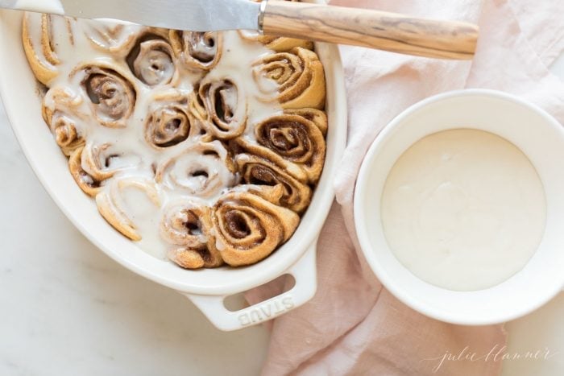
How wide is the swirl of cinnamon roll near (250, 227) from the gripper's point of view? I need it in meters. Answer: about 0.056 m
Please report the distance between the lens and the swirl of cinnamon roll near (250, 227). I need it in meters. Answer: about 0.704 m
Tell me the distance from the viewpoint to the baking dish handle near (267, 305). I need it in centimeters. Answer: about 68.3 cm
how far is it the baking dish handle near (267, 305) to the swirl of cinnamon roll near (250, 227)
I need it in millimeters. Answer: about 55 mm
